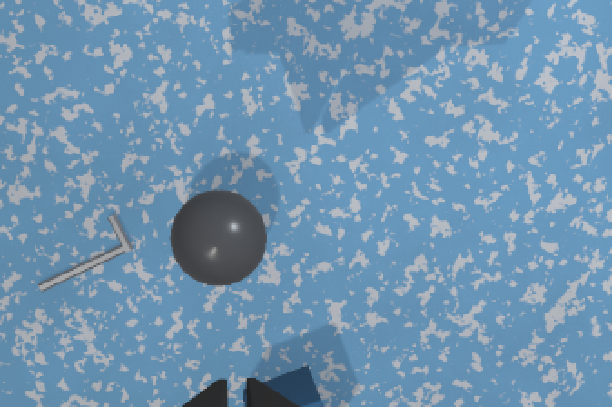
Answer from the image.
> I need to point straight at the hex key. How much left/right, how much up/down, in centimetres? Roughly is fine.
6 centimeters left and 1 centimeter up
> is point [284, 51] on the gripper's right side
yes
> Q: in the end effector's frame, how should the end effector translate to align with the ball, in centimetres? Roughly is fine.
1 centimeter left and 3 centimeters up
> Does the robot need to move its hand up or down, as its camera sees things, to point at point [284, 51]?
up
